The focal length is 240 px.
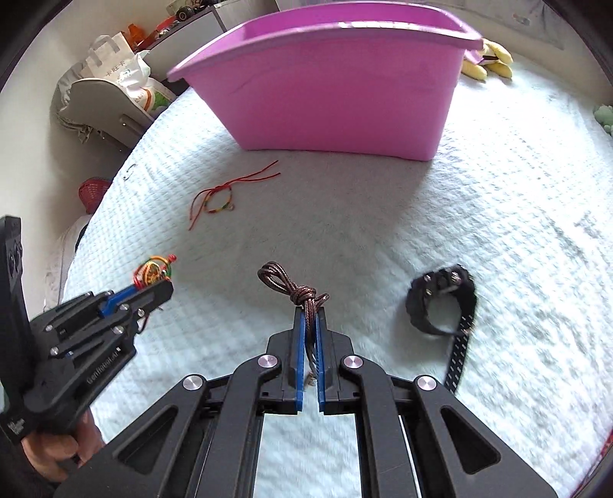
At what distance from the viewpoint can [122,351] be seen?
101 millimetres

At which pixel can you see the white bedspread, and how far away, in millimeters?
[498, 191], 221 millimeters

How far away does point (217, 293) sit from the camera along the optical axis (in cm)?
26.4

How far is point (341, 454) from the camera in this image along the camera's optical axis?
169mm

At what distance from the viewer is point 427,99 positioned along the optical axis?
0.537 feet

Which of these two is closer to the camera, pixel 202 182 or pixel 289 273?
pixel 289 273

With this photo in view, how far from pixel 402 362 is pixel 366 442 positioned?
0.549 feet

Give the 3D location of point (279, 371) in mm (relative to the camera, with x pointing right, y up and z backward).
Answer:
(-10, -39, -77)

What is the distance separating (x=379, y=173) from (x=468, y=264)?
15.3 centimetres

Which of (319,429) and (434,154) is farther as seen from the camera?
(434,154)

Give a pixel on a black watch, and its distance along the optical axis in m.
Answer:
[440,302], 0.200 m

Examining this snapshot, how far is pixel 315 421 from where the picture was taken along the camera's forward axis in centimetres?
18.8

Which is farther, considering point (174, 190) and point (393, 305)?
point (174, 190)

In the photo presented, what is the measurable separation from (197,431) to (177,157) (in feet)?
1.665

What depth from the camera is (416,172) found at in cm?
26.1

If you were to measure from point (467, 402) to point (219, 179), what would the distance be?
0.435 m

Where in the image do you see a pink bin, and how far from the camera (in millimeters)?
(325, 88), 188 millimeters

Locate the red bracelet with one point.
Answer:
[153,270]

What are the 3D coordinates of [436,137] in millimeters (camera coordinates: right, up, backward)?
(144, 139, -209)

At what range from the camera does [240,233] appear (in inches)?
11.33

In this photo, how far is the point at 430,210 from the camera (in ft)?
0.779
